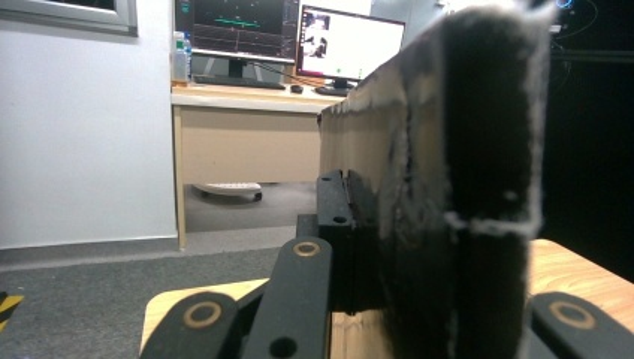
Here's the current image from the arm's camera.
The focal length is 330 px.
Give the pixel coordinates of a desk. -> (247, 141)
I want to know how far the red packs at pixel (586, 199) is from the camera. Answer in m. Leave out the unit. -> not visible
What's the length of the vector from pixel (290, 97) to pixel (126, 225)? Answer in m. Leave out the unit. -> 0.9
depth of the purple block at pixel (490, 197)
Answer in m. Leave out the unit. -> not in the image
